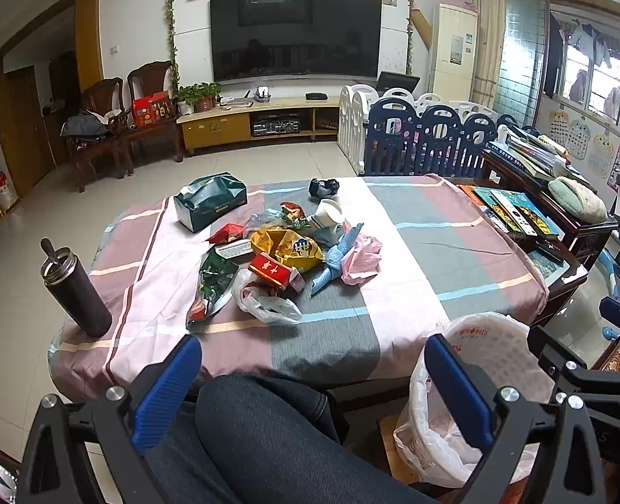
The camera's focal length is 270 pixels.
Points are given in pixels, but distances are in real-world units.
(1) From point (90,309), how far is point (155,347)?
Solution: 135mm
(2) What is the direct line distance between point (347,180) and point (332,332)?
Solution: 497mm
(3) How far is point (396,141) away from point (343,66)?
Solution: 1329mm
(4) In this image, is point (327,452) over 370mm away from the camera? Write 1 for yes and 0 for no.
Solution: 0
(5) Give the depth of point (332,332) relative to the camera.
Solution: 383mm
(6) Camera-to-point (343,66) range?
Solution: 2305mm
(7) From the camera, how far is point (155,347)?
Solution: 340mm
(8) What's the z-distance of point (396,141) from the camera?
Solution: 1669mm
